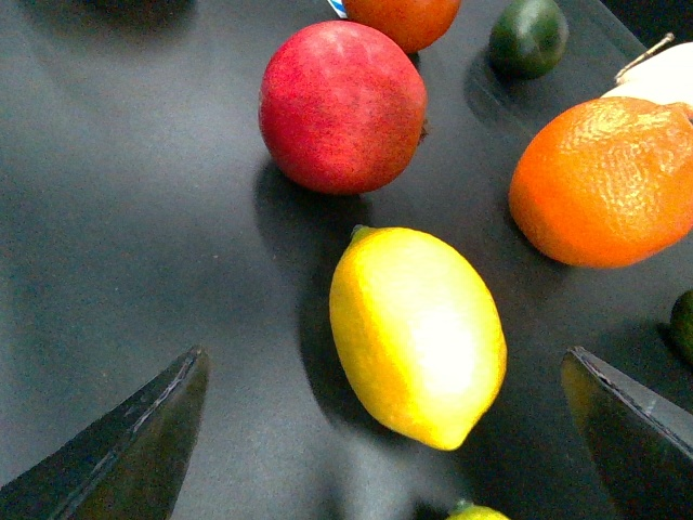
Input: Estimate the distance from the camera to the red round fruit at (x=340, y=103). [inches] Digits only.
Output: 6.6
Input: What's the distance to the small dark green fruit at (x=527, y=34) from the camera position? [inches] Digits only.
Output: 12.3
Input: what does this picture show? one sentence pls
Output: A close-up wrist-camera view of colorful fruit on a dark tabletop, with a yellow lemon-like fruit in the middle and the gripper's fingertips at the lower left and right.
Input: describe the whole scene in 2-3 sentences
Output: Several fruits are spread out on a dark grey surface, with a yellow lemon-like one between two dark gripper fingers. A round red fruit sits behind it, and a large orange one is to the right. Dark green items, another orange fruit and something white are partly in view toward the top and right, and a bit of another yellow item shows at the bottom edge.
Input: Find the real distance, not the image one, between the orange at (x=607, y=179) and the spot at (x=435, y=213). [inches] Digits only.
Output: 3.3
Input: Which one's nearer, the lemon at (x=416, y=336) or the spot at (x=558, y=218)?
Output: lemon at (x=416, y=336)
